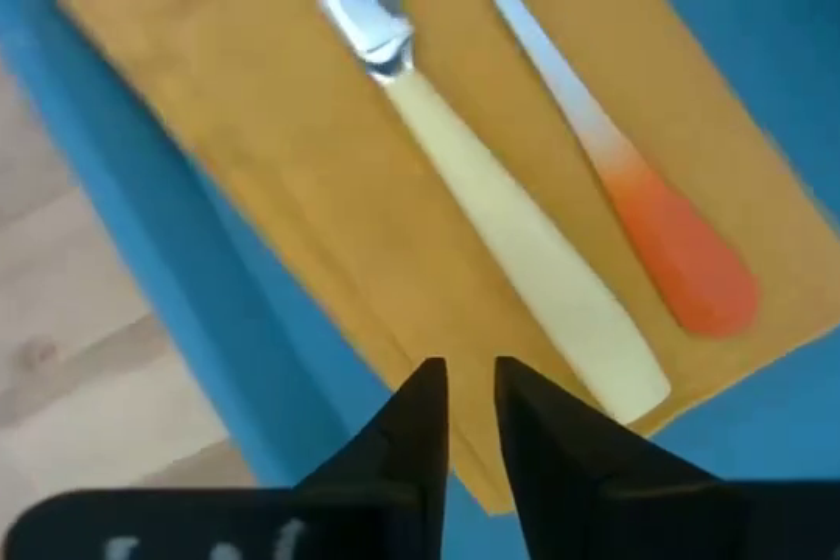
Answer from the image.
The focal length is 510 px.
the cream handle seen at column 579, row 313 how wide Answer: 0.7 in
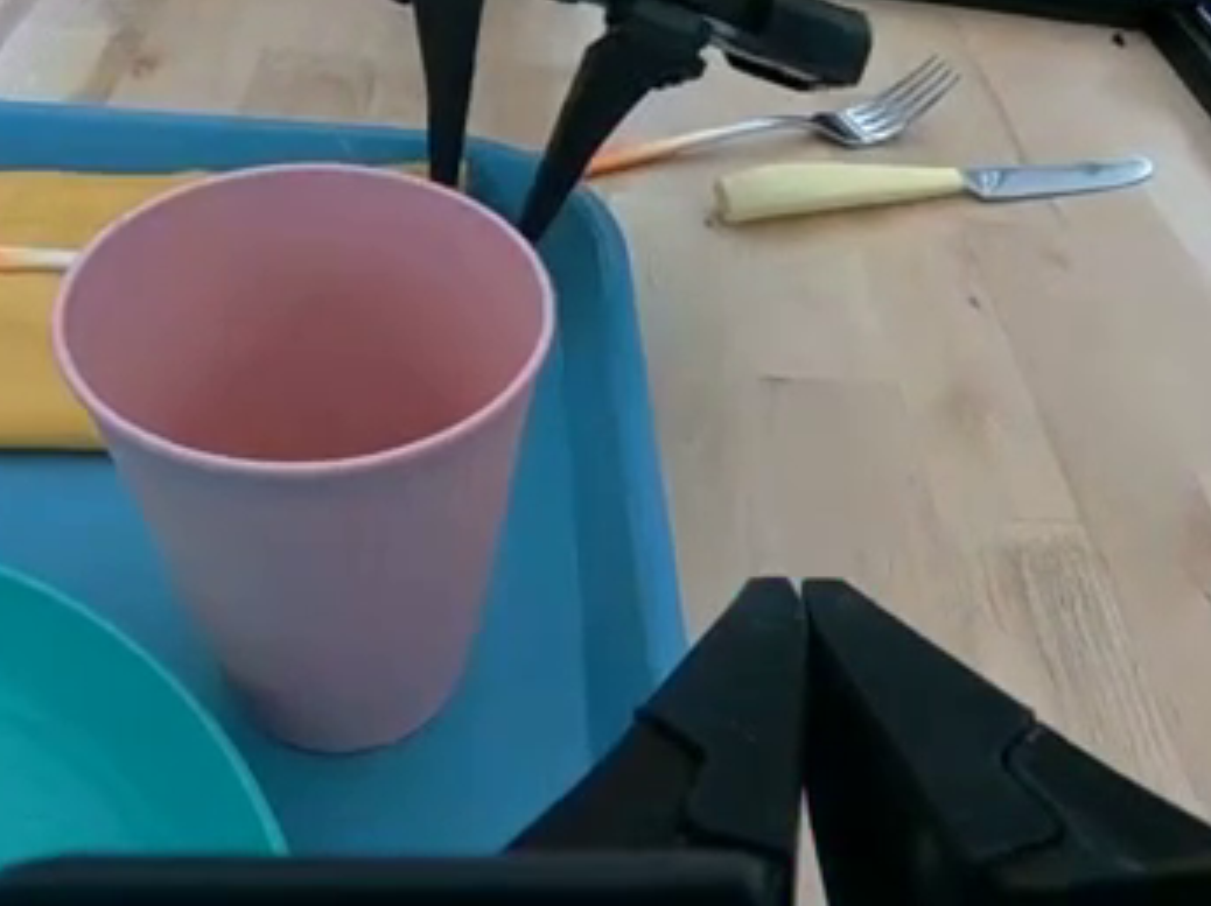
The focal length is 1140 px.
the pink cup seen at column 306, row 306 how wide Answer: 3.1 in
